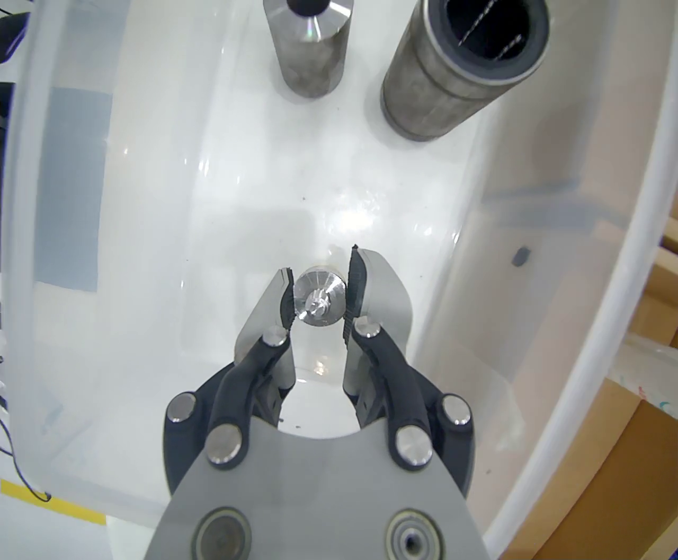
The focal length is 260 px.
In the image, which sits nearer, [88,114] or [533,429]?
[533,429]

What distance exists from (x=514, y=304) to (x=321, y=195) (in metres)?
0.121

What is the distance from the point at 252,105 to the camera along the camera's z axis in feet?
0.491

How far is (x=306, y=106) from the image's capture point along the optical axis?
0.494 feet

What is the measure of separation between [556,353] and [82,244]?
0.267 m

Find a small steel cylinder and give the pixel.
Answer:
(319, 303)

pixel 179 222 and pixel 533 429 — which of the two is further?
pixel 179 222

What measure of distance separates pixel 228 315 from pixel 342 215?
0.103 metres

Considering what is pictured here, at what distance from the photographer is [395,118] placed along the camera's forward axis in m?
0.141

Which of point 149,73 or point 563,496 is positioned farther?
point 563,496

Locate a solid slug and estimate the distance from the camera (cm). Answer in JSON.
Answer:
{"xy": [310, 42], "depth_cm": 10.2}

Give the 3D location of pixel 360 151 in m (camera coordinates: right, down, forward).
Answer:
(0.018, -0.074, 0.156)

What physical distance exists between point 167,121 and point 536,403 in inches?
9.19

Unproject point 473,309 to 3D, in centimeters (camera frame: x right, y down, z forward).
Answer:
(8.1, 2.2, 14.2)

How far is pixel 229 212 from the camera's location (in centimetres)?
16.2

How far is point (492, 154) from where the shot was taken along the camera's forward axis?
152mm

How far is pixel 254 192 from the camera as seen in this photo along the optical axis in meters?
0.160

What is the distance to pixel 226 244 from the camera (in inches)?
6.51

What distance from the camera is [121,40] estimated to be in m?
0.138

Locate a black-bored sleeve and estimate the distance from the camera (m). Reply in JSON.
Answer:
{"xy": [462, 63], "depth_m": 0.083}
